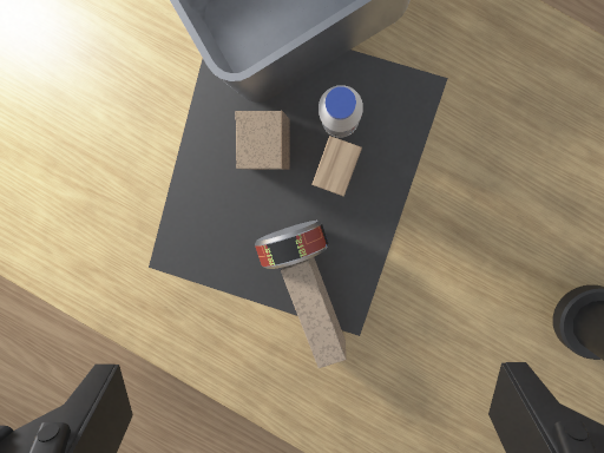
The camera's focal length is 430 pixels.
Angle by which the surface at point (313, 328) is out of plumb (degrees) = 90
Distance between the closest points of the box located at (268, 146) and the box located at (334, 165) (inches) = 1.6
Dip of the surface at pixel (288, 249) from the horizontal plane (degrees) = 2
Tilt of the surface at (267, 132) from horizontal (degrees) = 0
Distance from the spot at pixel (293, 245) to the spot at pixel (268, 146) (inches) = 4.4
